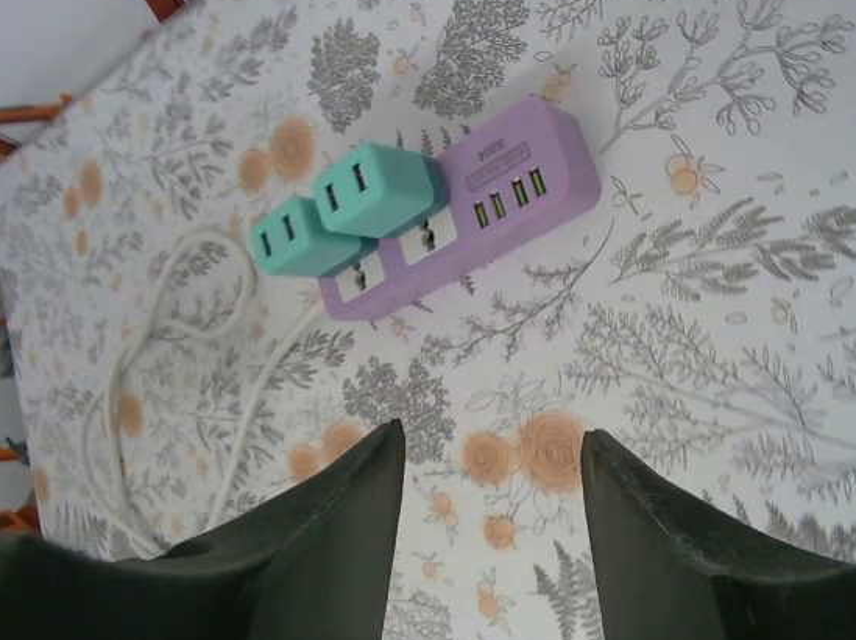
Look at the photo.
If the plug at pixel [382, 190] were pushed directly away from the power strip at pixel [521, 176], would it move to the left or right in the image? left
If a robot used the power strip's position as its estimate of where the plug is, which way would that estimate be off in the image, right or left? right
